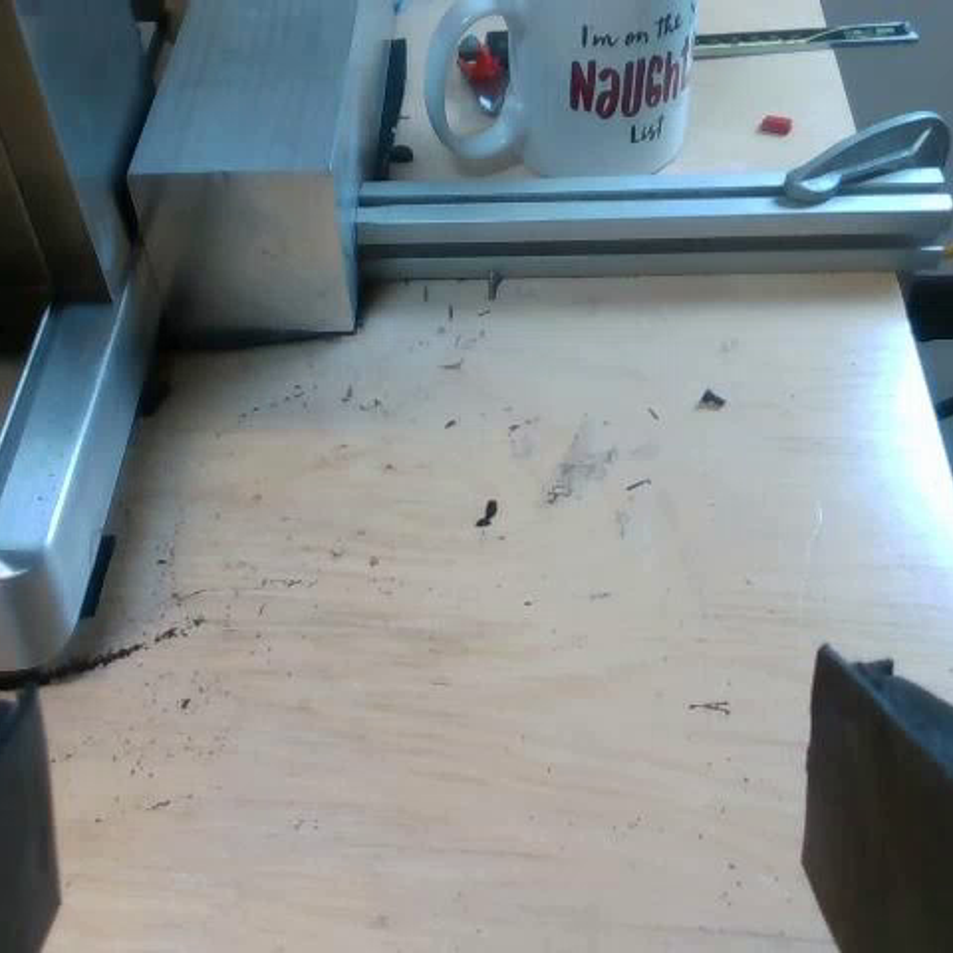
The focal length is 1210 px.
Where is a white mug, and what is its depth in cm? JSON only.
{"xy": [602, 68], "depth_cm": 50.4}
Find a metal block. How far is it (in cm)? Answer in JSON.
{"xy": [253, 159], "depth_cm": 44.7}
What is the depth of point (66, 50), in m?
0.408
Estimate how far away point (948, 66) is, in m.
1.260
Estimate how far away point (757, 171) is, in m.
0.501
